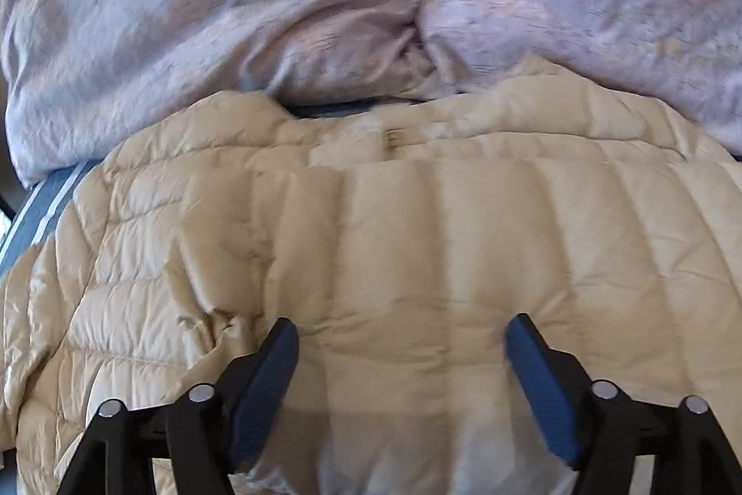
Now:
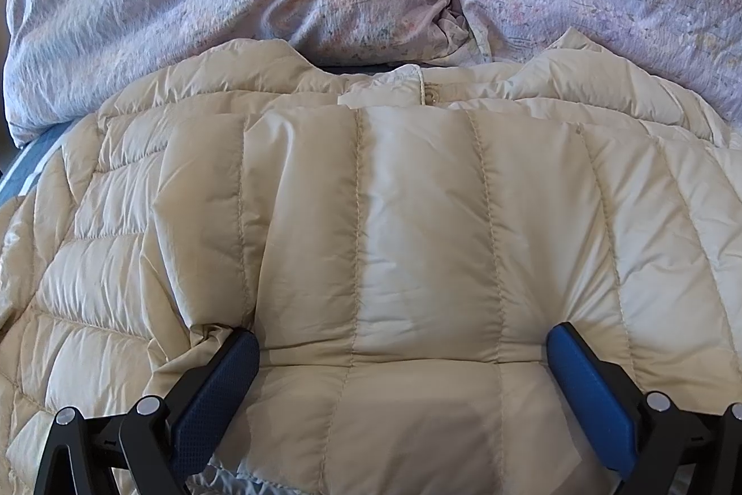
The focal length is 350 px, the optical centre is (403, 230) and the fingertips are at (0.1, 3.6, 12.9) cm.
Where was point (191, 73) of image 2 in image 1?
[183, 130]
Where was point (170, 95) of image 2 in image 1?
[167, 152]
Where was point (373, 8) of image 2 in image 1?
[339, 53]
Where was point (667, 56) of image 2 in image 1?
[628, 67]
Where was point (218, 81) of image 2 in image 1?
[207, 138]
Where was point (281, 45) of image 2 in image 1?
[258, 98]
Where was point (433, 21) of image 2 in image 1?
[398, 56]
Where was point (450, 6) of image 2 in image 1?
[415, 38]
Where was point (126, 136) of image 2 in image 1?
[132, 190]
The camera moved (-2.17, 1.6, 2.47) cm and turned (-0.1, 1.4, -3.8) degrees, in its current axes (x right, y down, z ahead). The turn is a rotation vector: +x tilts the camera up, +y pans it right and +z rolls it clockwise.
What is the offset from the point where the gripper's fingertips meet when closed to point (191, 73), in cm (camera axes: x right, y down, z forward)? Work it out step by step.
In image 1: (183, 130)
Lens distortion: too large to triangulate
Estimated depth ≈ 16.1 cm
Right of the camera ≈ -12.4 cm
Down from the camera ≈ -9.2 cm
From the fingertips = (right, down, depth) − fingertips = (-12.4, -9.2, 16.1) − (0.1, 3.6, 12.9) = (-12.5, -12.8, 3.2) cm
Between the fingers? no
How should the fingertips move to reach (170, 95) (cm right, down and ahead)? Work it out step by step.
In image 1: (167, 152)
Lens distortion: too large to triangulate
Estimated depth ≈ 15.6 cm
Right of the camera ≈ -13.3 cm
Down from the camera ≈ -7.7 cm
From the fingertips = (right, down, depth) − fingertips = (-13.3, -7.7, 15.6) − (0.1, 3.6, 12.9) = (-13.4, -11.3, 2.7) cm
Between the fingers? no
